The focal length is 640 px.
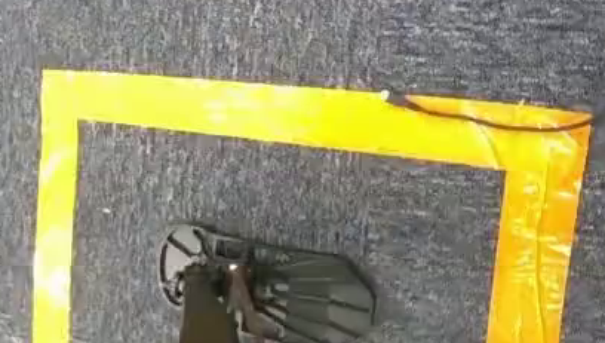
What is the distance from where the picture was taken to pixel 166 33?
0.650m

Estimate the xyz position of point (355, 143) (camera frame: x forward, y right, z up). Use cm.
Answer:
(60.1, 4.6, 2.7)

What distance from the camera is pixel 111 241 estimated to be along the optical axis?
71.8cm

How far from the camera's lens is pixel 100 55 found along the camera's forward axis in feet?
2.243

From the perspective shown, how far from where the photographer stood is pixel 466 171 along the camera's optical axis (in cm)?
57.6

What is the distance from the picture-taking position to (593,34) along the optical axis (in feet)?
1.739

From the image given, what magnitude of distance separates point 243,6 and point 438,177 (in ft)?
0.797

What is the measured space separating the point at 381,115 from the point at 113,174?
311 mm

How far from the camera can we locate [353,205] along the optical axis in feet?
2.002

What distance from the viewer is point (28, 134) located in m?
0.737

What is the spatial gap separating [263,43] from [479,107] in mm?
205

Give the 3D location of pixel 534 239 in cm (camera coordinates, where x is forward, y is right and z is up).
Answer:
(56.5, 18.8, -5.5)

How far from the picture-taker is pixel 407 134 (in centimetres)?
58.6

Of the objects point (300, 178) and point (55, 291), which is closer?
point (300, 178)

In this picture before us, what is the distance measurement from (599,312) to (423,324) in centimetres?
14.0

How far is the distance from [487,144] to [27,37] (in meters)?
0.523

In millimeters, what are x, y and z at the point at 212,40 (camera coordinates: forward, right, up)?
(633, -92, 133)

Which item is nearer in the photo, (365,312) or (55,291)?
(365,312)

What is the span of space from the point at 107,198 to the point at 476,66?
41.6 cm

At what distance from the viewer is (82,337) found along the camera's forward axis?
75.7cm
